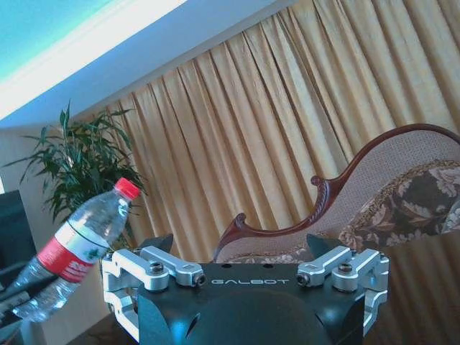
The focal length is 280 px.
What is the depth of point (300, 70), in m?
2.24
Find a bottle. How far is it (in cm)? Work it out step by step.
Position in the image: (72, 249)
Edges: (51, 239), (87, 272)
Span in the image = √((87 - 51)² + (272 - 239)²) = 49 px
Physical span ≈ 6.2 cm
Distance = focal length × physical span / span in the image = 280 × 6.2 / 49 = 35.4 cm
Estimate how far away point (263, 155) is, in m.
2.37
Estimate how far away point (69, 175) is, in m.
2.05
